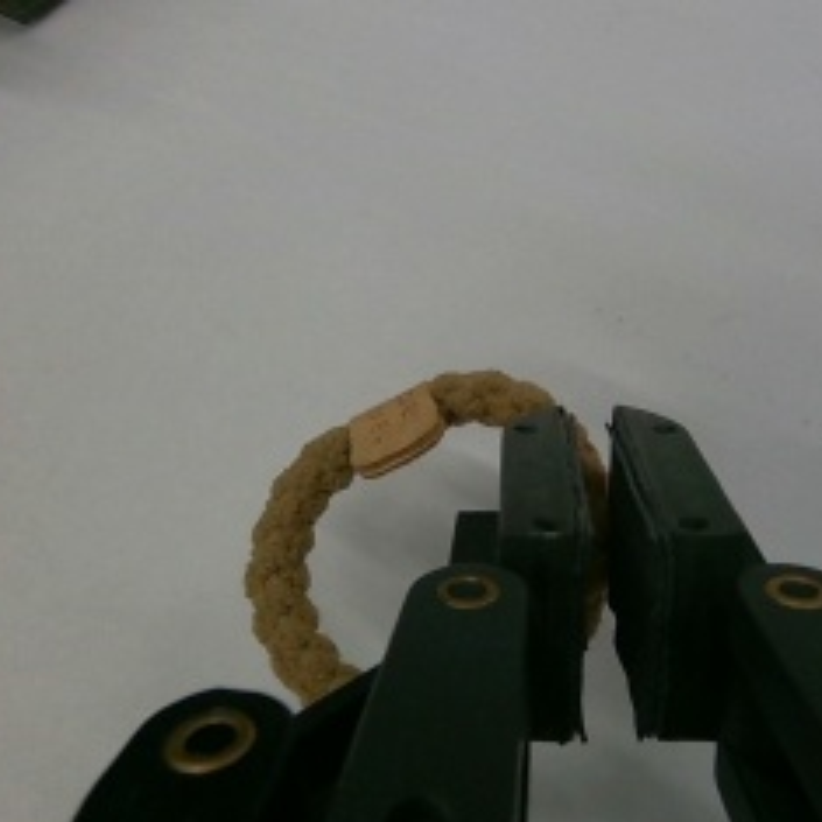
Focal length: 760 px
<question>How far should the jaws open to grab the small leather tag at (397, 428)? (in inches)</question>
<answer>about 0.5 inches</answer>
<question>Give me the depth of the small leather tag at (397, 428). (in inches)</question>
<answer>about 3.9 inches</answer>
